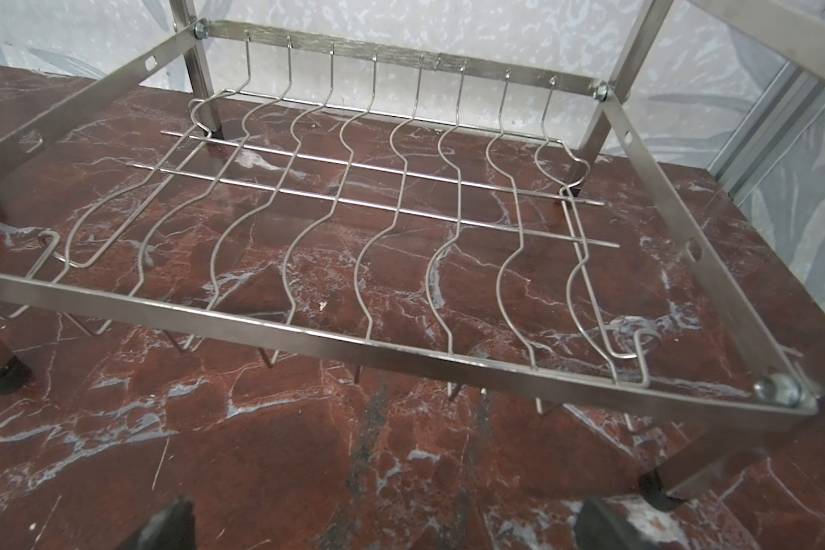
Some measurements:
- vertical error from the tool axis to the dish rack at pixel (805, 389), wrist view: 1.2 cm up
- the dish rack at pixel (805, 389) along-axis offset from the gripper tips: 3.1 cm
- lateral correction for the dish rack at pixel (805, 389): right
